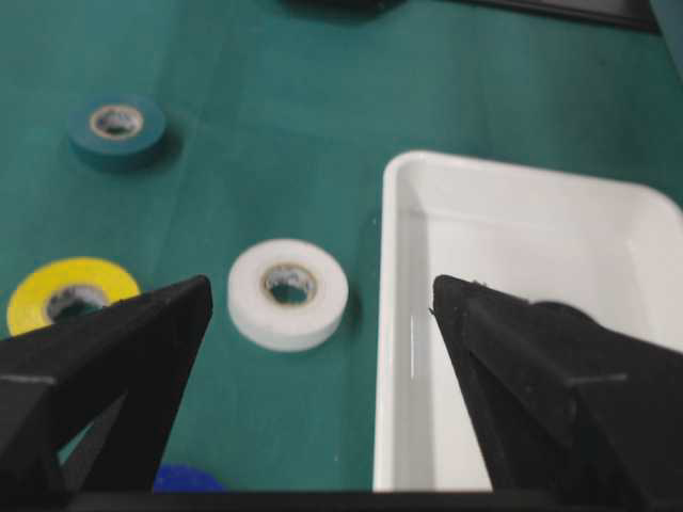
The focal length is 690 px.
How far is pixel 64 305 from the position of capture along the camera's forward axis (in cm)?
42.0

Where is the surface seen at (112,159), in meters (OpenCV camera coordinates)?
(-0.161, -0.076, 0.493)

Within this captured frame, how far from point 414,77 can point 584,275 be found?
0.820 ft

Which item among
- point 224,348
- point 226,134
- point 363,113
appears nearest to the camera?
point 224,348

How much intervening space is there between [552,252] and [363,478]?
23.8 centimetres

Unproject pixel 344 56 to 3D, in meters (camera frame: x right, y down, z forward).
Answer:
(0.006, -0.196, 0.645)

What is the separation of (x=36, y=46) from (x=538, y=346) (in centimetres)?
59.3

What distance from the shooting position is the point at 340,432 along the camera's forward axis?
397 millimetres

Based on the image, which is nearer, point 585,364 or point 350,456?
point 585,364

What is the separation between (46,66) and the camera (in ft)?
1.86

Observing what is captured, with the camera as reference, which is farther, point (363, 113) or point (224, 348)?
point (363, 113)

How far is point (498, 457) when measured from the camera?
0.12 meters

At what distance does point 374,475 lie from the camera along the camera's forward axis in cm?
35.0

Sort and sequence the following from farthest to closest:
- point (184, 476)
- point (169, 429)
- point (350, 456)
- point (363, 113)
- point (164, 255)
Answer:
1. point (363, 113)
2. point (164, 255)
3. point (350, 456)
4. point (184, 476)
5. point (169, 429)

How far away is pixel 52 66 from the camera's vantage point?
1.864 ft

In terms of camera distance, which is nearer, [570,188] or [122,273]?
[122,273]

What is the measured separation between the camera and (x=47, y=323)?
39.4cm

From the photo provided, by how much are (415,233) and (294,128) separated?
0.14 metres

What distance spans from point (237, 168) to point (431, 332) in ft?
0.64

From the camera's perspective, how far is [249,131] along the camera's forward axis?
554 mm

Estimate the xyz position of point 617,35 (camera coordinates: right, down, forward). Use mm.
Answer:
(306, -252, 755)

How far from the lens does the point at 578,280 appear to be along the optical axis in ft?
1.66
